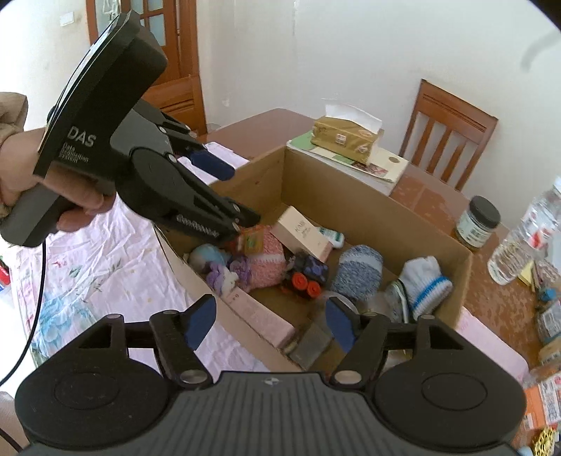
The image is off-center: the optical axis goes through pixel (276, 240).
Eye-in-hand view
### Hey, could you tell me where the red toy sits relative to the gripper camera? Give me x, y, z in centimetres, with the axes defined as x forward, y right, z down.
(31.3, -2.2, 0.0)

